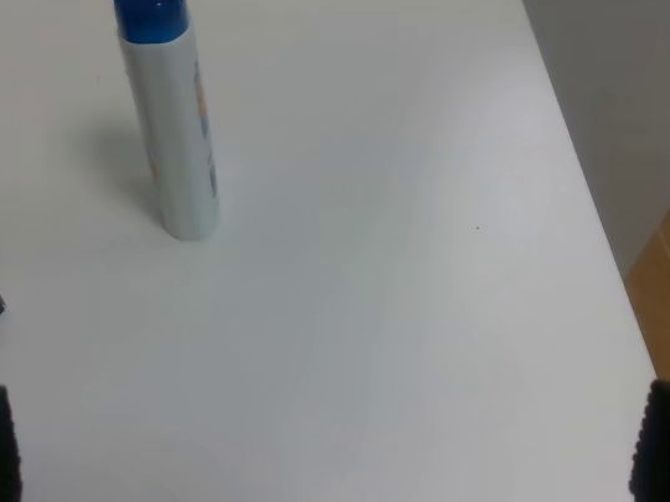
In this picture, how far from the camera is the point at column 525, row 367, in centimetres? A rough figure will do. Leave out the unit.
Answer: 41
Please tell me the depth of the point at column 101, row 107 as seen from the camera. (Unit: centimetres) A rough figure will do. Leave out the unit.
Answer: 52
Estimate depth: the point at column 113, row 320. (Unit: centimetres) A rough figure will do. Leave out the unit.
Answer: 42
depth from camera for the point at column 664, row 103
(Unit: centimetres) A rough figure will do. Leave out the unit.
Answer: 101
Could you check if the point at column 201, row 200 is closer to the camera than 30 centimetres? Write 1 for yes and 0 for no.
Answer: 0
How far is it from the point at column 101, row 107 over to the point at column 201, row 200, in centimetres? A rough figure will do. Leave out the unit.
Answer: 14
